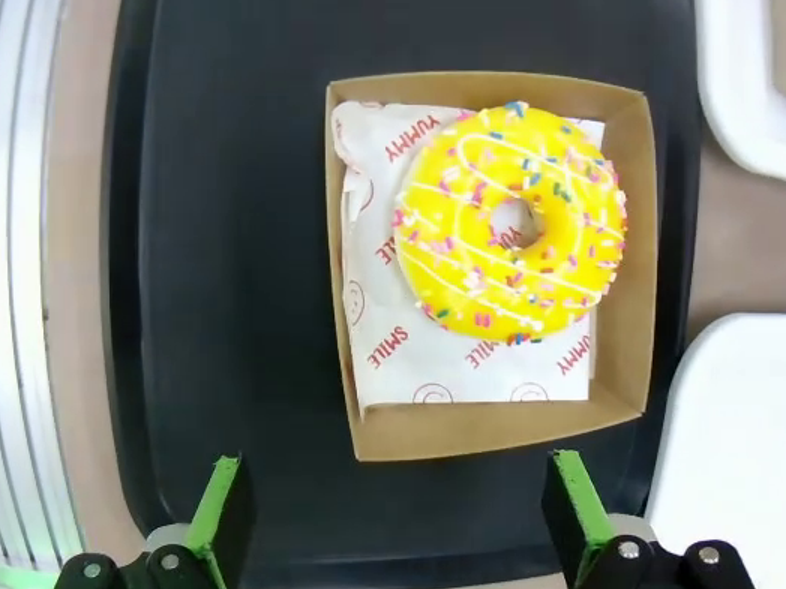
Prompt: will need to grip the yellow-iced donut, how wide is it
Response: 93 mm

